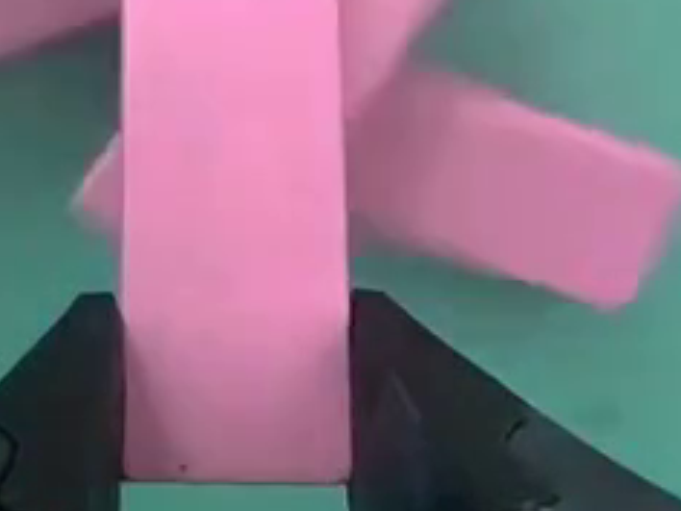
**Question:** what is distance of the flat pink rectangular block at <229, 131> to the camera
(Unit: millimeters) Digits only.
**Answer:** 95

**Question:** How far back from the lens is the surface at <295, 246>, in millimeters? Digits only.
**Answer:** 95

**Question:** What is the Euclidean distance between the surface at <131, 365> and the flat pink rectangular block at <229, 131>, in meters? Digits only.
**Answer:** 0.026

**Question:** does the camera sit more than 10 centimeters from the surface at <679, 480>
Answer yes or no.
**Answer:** Yes

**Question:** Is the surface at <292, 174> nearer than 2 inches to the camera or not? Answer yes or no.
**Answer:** No

